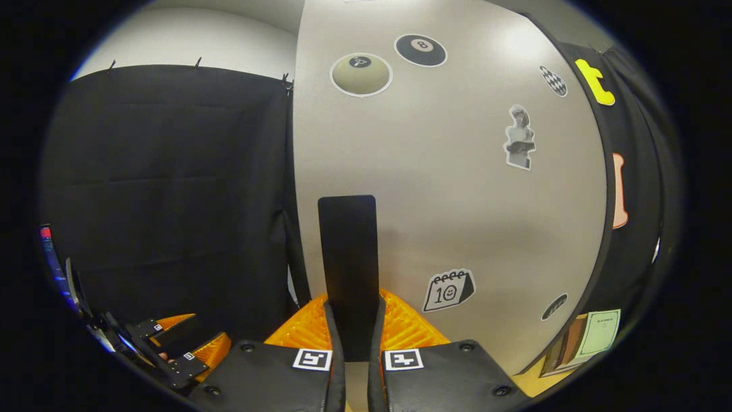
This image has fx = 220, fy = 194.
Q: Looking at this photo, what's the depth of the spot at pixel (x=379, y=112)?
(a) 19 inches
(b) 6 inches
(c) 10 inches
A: b
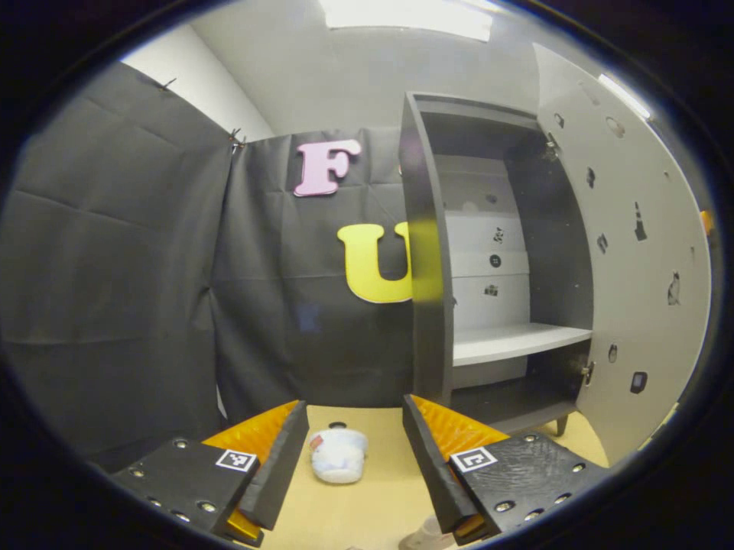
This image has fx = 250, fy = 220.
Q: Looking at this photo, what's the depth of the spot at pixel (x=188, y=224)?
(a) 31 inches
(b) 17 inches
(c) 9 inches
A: a
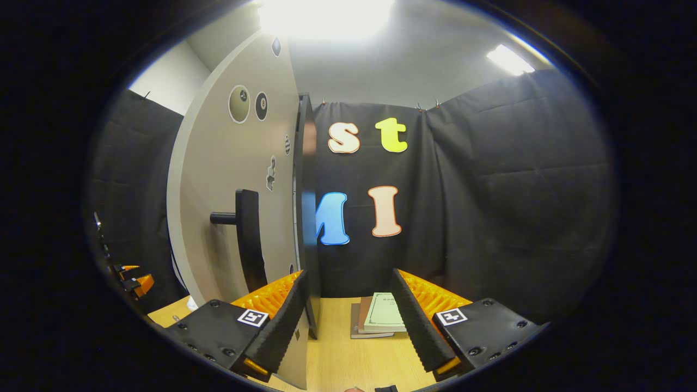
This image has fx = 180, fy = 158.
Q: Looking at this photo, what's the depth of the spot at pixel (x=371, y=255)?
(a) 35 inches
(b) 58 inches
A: a
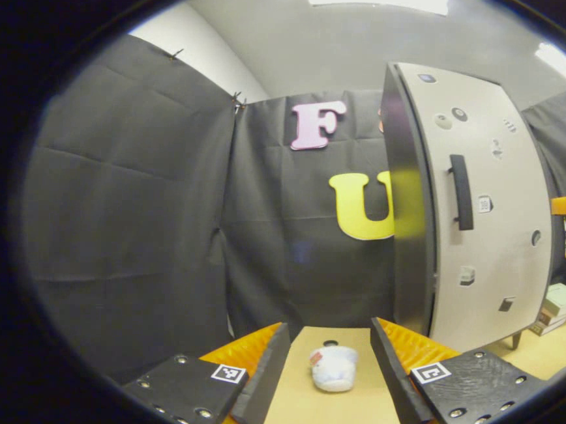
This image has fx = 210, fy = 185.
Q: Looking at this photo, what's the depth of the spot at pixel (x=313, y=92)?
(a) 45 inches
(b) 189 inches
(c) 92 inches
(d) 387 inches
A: a
